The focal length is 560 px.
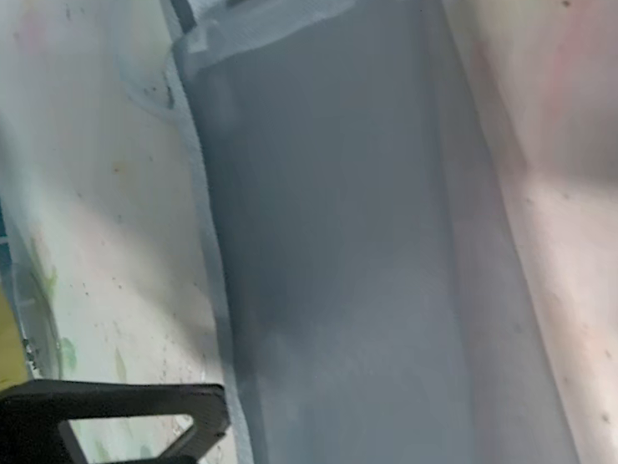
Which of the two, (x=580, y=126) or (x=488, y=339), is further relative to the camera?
(x=488, y=339)

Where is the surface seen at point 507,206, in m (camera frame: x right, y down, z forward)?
(0.047, -0.005, 0.125)

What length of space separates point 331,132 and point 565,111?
0.069 metres

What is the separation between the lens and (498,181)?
0.411ft

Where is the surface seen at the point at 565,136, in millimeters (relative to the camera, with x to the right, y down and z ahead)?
(54, -19, 110)

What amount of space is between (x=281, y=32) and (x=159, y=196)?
5.20 inches

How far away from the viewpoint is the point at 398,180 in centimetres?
14.7

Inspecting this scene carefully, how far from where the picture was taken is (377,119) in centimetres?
14.7

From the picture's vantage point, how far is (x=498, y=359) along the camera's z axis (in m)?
0.137

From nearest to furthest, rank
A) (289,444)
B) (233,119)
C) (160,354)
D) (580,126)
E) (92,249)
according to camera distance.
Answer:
(580,126) → (233,119) → (289,444) → (160,354) → (92,249)

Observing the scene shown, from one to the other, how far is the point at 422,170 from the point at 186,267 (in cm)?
15.5

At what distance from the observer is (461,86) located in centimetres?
12.7

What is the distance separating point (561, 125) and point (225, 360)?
0.586 feet

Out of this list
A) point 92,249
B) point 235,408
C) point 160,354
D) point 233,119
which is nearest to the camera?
point 233,119

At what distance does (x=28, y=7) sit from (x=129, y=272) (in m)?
0.168

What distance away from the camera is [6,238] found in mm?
607

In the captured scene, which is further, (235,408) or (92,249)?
(92,249)

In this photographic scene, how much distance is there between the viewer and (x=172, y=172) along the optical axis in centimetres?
25.9

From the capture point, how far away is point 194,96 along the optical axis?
0.216 metres

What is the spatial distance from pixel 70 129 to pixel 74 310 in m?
0.135

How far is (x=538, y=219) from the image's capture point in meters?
0.120

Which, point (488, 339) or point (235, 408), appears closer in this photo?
point (488, 339)

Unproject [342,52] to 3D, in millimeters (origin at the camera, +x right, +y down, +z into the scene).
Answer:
(10, -45, 150)
